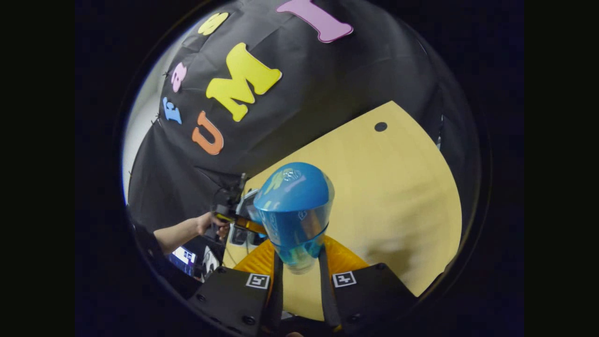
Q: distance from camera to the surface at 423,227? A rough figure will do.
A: 10 inches
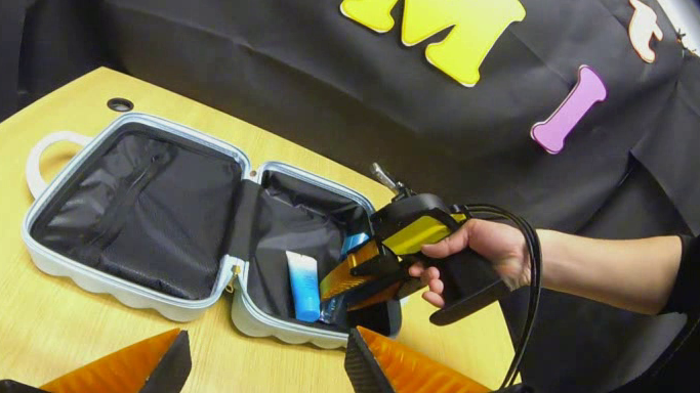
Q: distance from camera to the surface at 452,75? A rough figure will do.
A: 25 inches
